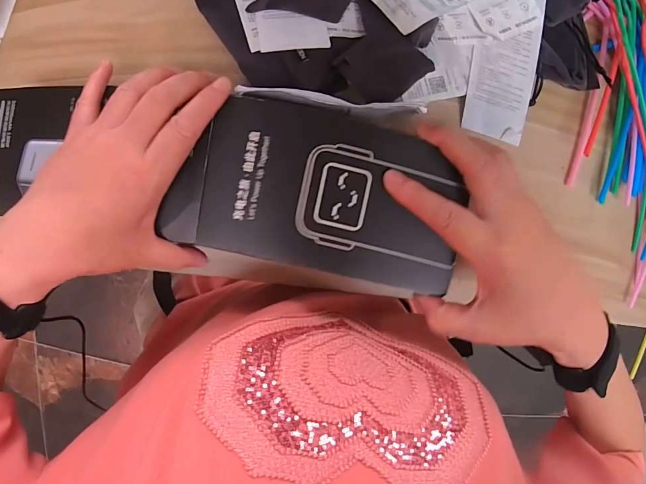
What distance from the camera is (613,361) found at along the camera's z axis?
0.773 ft

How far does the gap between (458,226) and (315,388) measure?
0.396 feet

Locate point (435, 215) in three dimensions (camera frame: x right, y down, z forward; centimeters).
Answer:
(6.6, -1.6, 23.5)

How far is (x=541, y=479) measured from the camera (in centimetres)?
25.8

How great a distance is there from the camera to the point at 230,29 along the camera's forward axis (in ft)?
0.893

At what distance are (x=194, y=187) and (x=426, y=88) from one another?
0.196 m

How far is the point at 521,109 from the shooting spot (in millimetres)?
284

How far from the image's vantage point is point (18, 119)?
22.9cm

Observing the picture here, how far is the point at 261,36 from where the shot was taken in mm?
268

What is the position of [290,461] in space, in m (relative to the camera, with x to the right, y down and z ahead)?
(-0.011, 0.100, 0.169)

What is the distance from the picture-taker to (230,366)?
201 mm

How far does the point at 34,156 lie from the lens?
0.232 meters

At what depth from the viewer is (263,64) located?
277mm

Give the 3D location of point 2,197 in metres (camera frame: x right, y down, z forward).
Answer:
(-0.232, -0.040, 0.234)
